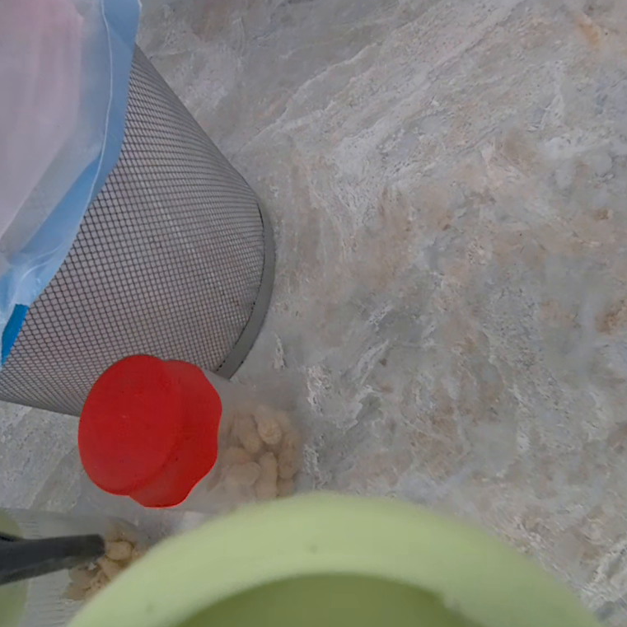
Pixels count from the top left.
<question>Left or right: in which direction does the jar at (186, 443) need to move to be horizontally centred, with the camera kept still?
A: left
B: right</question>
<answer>B</answer>
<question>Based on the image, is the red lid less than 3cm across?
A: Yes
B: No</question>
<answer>B</answer>
